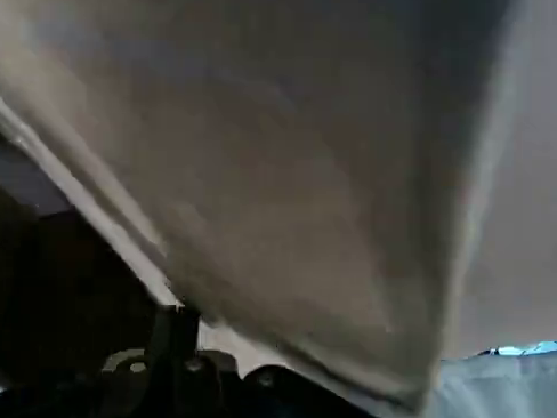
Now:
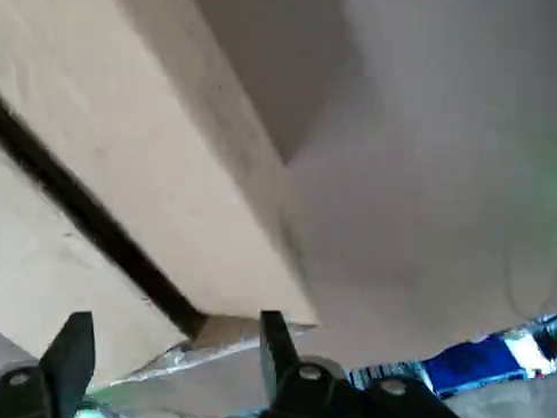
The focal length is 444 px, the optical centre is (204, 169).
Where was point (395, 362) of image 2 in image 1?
hidden
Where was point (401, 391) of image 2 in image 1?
on the gripper
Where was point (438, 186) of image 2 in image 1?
out of view
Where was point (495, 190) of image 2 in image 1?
out of view
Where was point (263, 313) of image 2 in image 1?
on the gripper
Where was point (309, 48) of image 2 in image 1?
out of view
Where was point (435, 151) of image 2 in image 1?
out of view
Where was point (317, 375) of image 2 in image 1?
on the gripper
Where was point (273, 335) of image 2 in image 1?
on the gripper
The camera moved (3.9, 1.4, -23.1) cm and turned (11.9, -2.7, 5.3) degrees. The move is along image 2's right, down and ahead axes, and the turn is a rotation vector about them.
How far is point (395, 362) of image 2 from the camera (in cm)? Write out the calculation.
Match in image 1: hidden, so can't triangulate
Depth by eye ≈ 76.9 cm
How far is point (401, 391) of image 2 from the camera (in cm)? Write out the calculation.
Match in image 1: it moves with the camera, so can't triangulate
Depth by eye ≈ 9.5 cm
